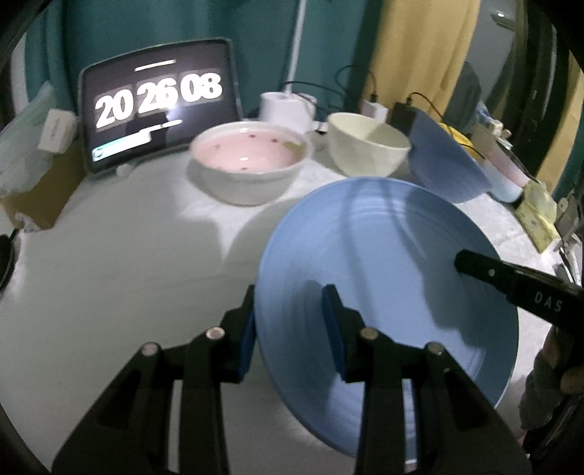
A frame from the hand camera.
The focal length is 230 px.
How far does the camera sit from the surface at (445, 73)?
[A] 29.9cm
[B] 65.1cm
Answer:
[A]
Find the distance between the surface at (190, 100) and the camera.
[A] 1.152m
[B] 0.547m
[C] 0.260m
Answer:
[C]
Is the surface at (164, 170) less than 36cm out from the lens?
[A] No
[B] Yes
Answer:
[B]
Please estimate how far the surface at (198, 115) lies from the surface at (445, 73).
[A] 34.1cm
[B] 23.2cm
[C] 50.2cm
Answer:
[C]
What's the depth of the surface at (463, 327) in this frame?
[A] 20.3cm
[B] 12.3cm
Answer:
[B]
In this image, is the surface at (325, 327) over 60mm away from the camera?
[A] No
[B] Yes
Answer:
[B]
